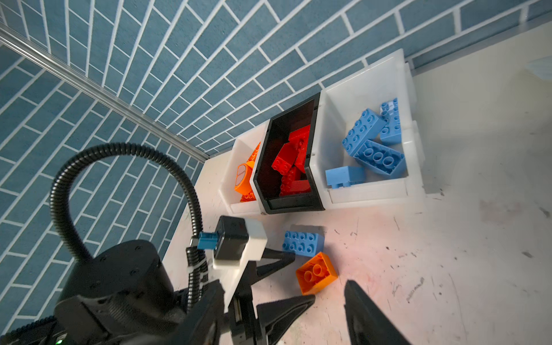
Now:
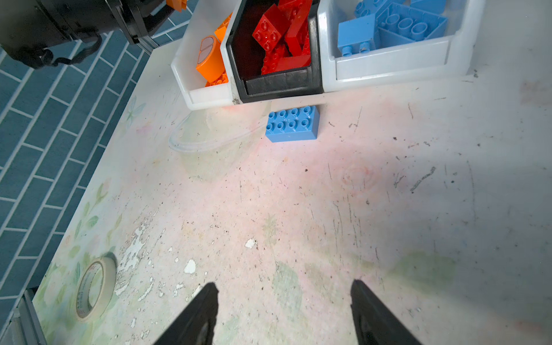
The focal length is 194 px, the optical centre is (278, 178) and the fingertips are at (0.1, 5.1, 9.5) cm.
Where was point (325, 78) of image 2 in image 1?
[323, 202]
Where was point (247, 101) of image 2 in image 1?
[271, 213]
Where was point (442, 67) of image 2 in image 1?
[406, 197]
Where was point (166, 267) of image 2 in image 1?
out of view
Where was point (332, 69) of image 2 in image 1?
[327, 196]
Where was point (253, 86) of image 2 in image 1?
[274, 204]
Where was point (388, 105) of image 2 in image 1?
[378, 216]
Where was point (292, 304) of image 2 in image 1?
out of view
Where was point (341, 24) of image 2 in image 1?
[327, 171]
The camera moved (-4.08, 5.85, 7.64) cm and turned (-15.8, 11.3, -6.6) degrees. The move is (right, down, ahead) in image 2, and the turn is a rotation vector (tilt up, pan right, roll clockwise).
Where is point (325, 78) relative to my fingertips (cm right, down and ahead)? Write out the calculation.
Same point in image 1: (323, 202)
Lens distortion: small, but non-square pixels can throw off triangulation
Depth ≈ 21.1 cm
Right of the camera ≈ 5.1 cm
Down from the camera ≈ -10.1 cm
Offset = (right, down, depth) - fingertips = (5.1, -10.1, 21.1) - (0.1, 5.1, 9.5) = (5.0, -15.2, 11.6) cm
Would closing now pinch that exact spot? no
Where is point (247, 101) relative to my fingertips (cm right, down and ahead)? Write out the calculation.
Same point in image 1: (271, 213)
Lens distortion: small, but non-square pixels can throw off triangulation
Depth ≈ 27.6 cm
Right of the camera ≈ -4.4 cm
Down from the camera ≈ -10.3 cm
Offset = (right, down, depth) - fingertips = (-4.4, -10.3, 27.6) - (0.1, 5.1, 9.5) = (-4.5, -15.4, 18.1) cm
Would closing now pinch that exact spot? no
